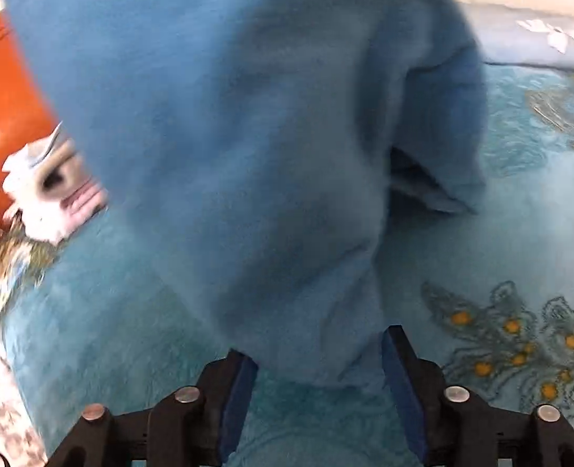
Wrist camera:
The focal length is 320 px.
nearest pick (the spot at (x=487, y=227), the spot at (x=502, y=308)):
the spot at (x=502, y=308)
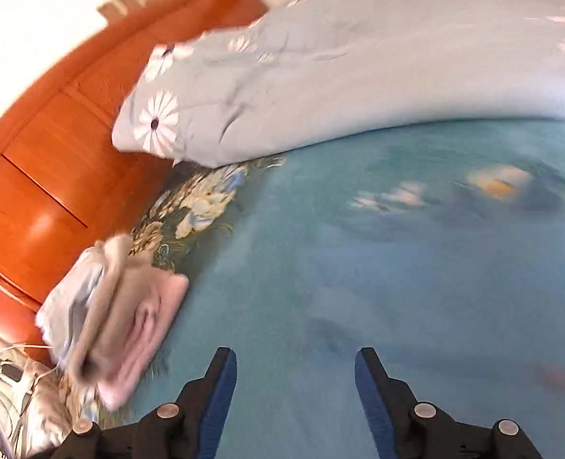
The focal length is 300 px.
nearest pick (the spot at (x=508, y=197), the spot at (x=434, y=445)):
the spot at (x=434, y=445)
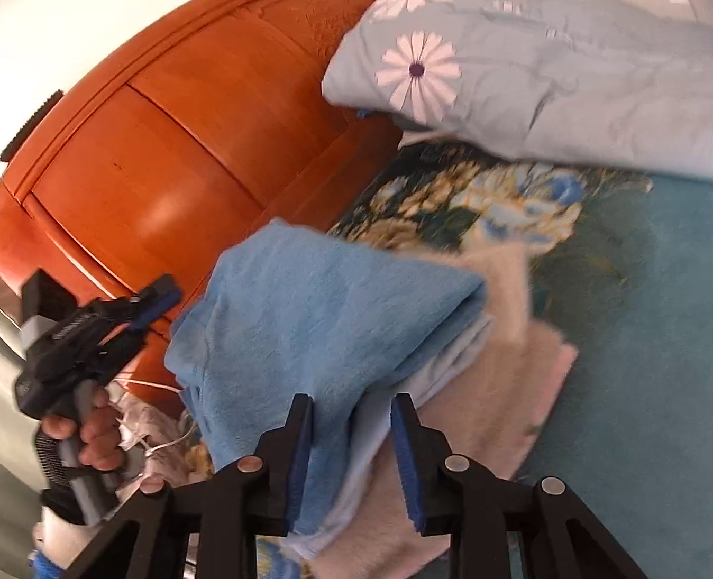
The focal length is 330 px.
nearest pick (the spot at (x=253, y=207), the spot at (x=492, y=256)):
the spot at (x=492, y=256)
